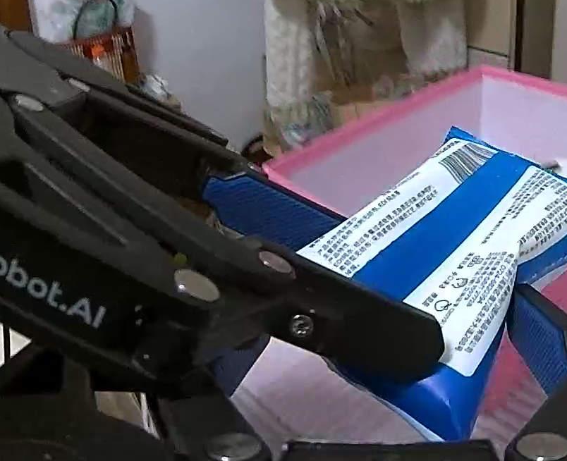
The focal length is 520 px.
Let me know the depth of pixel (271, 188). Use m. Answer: 0.163 meters
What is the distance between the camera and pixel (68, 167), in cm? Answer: 9.3 centimeters
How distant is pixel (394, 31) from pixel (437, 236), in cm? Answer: 145.9 centimeters
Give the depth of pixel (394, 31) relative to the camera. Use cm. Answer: 144.5 centimeters
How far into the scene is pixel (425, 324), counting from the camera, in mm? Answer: 110 millimeters
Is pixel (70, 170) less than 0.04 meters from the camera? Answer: no
